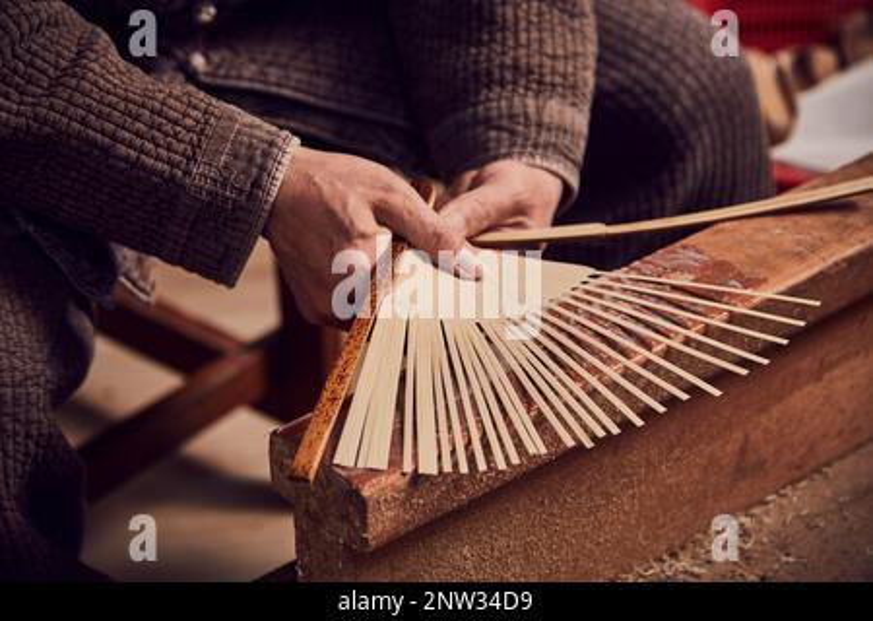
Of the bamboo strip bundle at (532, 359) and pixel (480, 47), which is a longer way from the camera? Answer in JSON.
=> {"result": "pixel (480, 47)"}
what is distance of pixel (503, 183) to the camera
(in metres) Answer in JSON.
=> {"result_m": 1.42}
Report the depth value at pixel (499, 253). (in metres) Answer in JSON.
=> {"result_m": 1.36}
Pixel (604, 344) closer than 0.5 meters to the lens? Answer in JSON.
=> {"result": false}
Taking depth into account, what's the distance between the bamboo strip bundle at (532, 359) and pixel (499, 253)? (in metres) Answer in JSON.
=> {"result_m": 0.12}
